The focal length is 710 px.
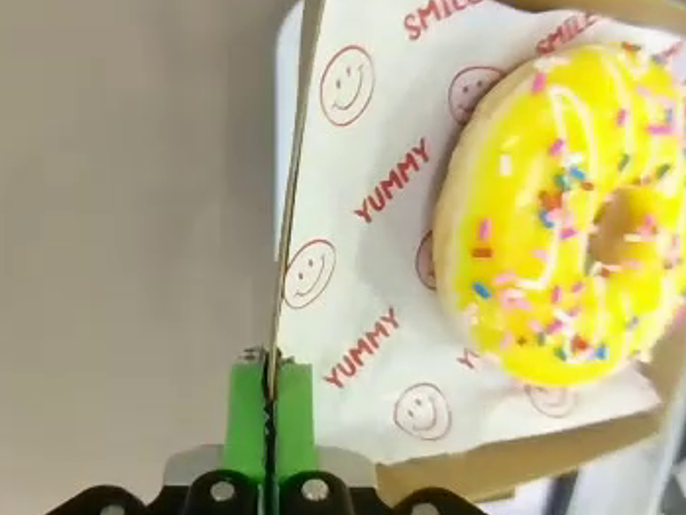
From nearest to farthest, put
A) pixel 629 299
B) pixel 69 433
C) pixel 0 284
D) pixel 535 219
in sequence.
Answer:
pixel 535 219, pixel 629 299, pixel 0 284, pixel 69 433

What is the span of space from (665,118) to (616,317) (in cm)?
5.0

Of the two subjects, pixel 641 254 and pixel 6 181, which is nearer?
pixel 641 254

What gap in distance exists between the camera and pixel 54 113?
0.435m

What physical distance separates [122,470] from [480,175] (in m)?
0.472

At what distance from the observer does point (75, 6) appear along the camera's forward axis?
415mm

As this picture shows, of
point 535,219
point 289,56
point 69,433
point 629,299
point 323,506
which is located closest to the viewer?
point 323,506

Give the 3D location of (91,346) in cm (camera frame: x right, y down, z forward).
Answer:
(-18.2, 6.7, 49.4)

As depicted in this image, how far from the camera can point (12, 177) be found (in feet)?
1.455

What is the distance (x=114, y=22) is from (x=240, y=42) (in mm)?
83

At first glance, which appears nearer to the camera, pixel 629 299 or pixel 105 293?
pixel 629 299

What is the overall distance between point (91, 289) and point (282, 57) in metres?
0.210

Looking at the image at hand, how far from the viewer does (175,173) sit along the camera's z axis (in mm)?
463

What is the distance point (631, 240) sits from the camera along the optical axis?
0.170m

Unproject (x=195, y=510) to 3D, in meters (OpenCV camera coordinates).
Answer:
(-0.021, 0.037, 0.099)

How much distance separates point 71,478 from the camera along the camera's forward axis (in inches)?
20.86

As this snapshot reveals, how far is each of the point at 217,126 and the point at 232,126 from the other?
0.010m

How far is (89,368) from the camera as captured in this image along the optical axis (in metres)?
0.500

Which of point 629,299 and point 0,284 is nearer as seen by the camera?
point 629,299

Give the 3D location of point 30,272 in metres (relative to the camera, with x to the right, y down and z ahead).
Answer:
(-0.219, 0.012, 0.467)

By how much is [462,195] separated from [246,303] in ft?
1.192

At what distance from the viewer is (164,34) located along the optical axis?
0.431m

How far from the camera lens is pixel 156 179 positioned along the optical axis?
0.462 metres
